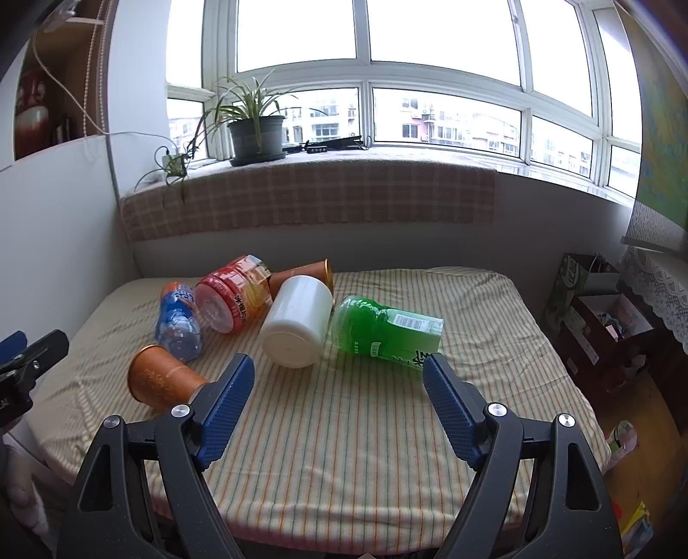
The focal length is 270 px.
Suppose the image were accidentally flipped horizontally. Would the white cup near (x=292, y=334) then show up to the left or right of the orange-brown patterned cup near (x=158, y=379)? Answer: Left
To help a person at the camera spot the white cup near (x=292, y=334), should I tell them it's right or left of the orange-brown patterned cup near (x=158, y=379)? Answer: Right
